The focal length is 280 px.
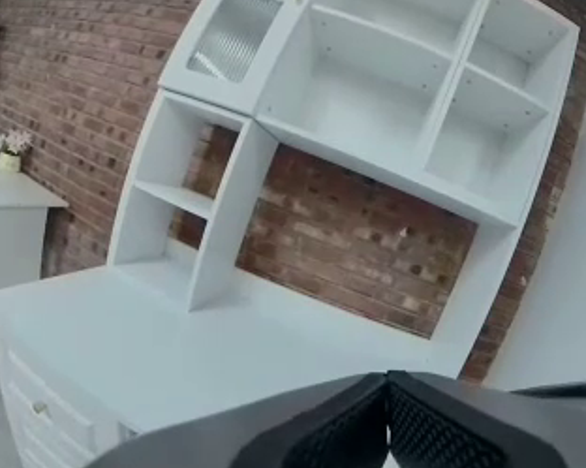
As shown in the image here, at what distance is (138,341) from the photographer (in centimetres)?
55.9

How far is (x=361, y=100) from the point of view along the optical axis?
2.644 feet

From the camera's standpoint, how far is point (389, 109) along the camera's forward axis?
0.79 m

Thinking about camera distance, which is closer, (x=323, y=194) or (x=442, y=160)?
(x=442, y=160)

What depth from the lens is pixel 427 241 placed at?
2.848 feet

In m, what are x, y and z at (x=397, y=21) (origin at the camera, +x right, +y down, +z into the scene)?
(0.301, -0.707, 0.750)

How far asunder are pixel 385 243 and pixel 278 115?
1.709ft

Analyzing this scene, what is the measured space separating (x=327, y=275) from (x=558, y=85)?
907 mm

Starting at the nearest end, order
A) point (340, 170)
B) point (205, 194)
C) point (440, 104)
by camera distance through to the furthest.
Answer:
1. point (440, 104)
2. point (340, 170)
3. point (205, 194)

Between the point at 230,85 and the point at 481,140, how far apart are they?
2.450 feet

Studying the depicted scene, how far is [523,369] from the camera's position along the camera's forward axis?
0.67 metres

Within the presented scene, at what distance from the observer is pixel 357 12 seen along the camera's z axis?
778mm

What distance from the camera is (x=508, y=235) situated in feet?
1.83

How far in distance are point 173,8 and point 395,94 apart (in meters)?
1.02

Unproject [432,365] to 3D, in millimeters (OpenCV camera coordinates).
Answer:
(398, 406, 733)

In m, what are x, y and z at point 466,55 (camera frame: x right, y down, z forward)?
(0.391, -0.439, 0.518)

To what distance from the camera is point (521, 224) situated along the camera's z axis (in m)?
0.52

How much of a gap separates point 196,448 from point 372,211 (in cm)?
89.5

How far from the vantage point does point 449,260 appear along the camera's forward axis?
0.85 m

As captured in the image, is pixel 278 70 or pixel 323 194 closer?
pixel 278 70

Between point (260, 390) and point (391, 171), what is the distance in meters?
0.53

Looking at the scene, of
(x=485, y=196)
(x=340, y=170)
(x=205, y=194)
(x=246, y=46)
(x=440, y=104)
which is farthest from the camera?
(x=205, y=194)

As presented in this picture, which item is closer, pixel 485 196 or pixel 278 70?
pixel 278 70
